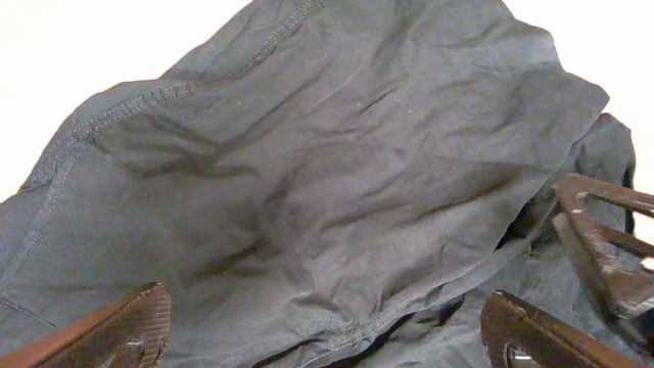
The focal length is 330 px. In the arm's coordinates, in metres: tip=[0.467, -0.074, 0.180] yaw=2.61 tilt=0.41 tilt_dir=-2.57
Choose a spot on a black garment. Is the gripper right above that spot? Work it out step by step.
Black garment: at (302, 179)
Where the gripper would land: (284, 205)
Offset right in the picture: about 0.015 m
Offset up in the picture: about 0.022 m
Picture right, in the arm's axes = (cos(yaw), sin(yaw)) = (cos(2.61), sin(2.61)) = (-0.862, 0.507)
Picture up, in the arm's axes = (-sin(yaw), cos(yaw)) = (-0.507, -0.862)
Move = offset right * picture right + offset up * picture up = 0.015 * (-0.862, 0.507) + 0.022 * (-0.507, -0.862) = (-0.024, -0.011) m
Target = tip + move = (0.467, -0.074) + (-0.024, -0.011) = (0.443, -0.085) m
Distance to move = sqrt((-0.024)^2 + (-0.011)^2) = 0.026 m
Lined up (within 0.02 m)? 0.026 >= 0.02, so no
